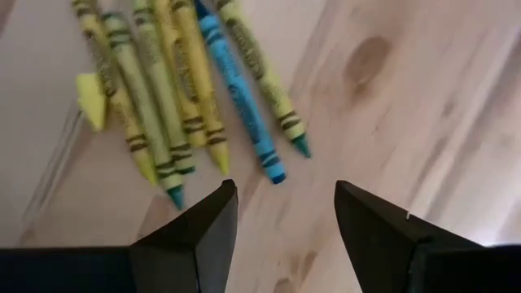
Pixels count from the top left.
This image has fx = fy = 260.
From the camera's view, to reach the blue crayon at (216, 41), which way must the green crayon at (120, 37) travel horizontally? Right
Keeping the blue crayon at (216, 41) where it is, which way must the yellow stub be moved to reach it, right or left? Right
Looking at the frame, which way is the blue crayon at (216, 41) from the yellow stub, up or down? Up
